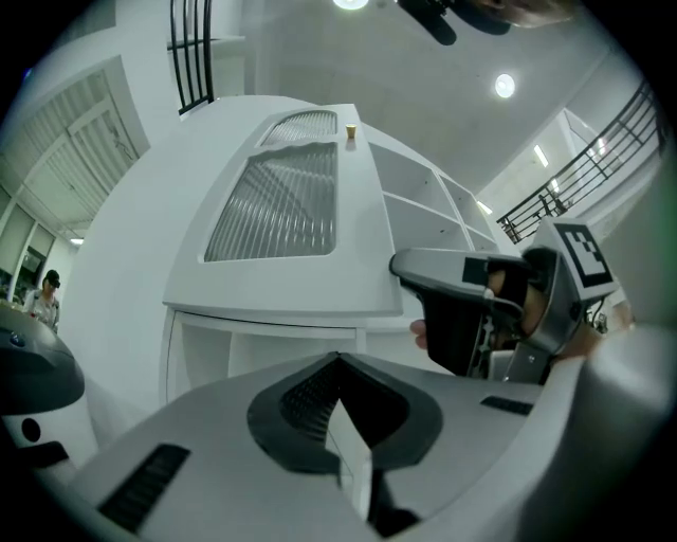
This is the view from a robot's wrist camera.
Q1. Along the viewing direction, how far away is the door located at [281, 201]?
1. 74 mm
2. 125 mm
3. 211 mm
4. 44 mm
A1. 3.

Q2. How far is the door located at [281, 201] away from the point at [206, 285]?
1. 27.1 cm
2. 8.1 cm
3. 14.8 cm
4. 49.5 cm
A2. 3.

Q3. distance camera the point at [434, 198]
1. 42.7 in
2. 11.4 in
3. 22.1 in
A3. 3.

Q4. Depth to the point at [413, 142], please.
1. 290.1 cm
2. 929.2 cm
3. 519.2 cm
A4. 1.

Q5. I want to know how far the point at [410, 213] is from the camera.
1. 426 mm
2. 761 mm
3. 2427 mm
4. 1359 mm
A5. 1.

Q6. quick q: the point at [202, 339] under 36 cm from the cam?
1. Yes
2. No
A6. 1.

